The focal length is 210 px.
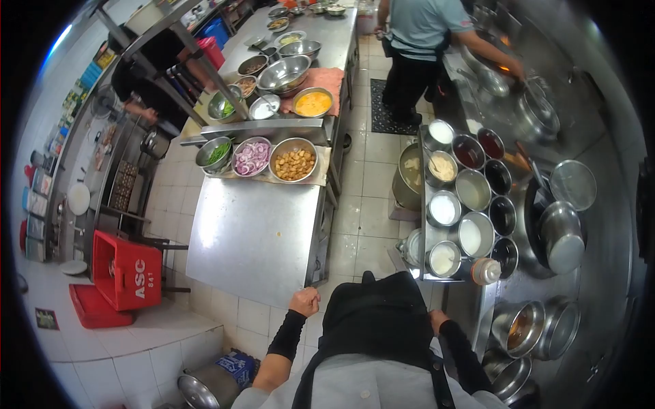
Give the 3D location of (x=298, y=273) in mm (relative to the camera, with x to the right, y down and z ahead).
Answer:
(-114, 212, 674)

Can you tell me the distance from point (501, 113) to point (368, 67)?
1802 mm

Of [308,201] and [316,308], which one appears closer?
[316,308]

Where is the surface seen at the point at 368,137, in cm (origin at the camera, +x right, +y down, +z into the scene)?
(32.4, -65.9, 180.3)

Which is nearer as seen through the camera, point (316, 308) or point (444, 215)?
point (316, 308)

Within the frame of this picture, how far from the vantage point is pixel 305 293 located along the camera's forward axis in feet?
1.986

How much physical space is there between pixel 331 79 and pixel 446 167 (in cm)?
68.1

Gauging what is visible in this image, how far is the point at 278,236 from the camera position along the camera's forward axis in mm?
713

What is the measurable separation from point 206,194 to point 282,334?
26.20 inches

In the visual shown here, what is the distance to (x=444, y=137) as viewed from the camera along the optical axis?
69.3 cm

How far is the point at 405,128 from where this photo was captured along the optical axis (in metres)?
1.716

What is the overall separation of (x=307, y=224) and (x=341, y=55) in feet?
3.086

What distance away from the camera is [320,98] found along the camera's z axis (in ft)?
2.658

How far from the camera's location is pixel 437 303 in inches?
52.02

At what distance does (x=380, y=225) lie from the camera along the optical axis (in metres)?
1.582

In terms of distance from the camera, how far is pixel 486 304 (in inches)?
23.81

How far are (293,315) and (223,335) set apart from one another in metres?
1.500

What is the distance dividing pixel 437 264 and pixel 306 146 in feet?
2.098

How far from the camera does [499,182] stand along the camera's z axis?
26.60 inches

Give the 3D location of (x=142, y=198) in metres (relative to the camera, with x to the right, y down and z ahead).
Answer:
(-2.611, -0.161, 1.968)
